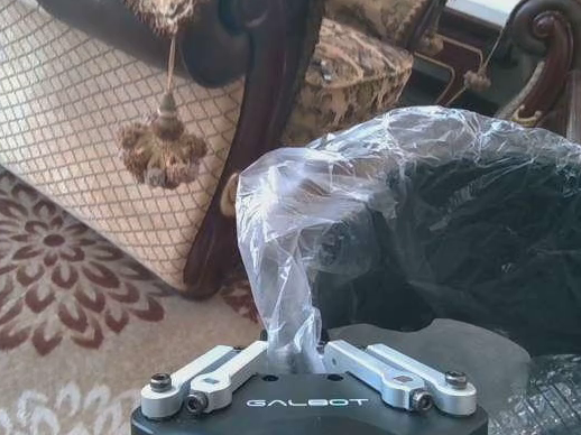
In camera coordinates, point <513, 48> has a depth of 1656 mm.
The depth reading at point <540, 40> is 1565 mm.
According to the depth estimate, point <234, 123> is 667 mm from the camera.
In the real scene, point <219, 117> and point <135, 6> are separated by 233 mm, point to point.
